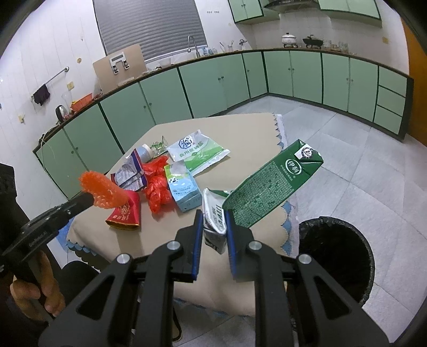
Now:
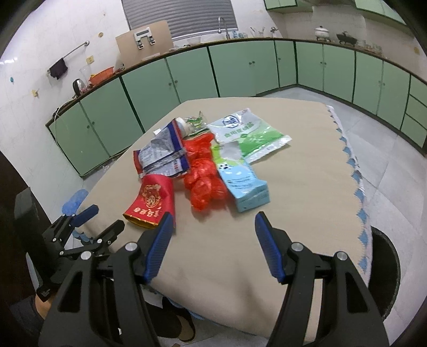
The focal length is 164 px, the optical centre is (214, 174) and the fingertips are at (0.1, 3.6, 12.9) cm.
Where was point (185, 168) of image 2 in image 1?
[145, 184]
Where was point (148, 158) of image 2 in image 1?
[121, 179]
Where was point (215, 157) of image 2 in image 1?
[167, 174]
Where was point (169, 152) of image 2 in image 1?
[134, 173]
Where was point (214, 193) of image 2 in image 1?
[164, 199]
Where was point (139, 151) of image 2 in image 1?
[114, 174]
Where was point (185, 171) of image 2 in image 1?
[145, 186]
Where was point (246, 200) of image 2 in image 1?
[184, 202]
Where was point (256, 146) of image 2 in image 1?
[201, 162]
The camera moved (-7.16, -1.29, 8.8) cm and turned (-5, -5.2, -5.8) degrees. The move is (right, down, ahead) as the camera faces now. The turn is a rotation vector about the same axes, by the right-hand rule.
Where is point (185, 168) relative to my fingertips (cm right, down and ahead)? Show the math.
In image 1: (145, 184)
Lens distortion: too large to triangulate
Estimated depth ≈ 24.4 cm
Right of the camera = (x - centre x) · depth / focal length = (185 - 214) · 24.4 / 164 = -4.3 cm
Down from the camera = (y - centre y) · depth / focal length = (168 - 174) · 24.4 / 164 = -0.9 cm
Offset = (right, down, depth) - fingertips = (-4.3, -0.9, 24.4) - (0.1, 3.6, 12.9) = (-4.4, -4.5, 11.5) cm
Between the fingers? no
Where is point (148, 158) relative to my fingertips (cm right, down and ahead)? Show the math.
In image 1: (121, 179)
Lens distortion: too large to triangulate
Estimated depth ≈ 27.7 cm
Right of the camera ≈ -11.8 cm
Down from the camera ≈ -2.9 cm
Offset = (right, down, depth) - fingertips = (-11.8, -2.9, 27.7) - (0.1, 3.6, 12.9) = (-11.9, -6.5, 14.8) cm
Between the fingers? no
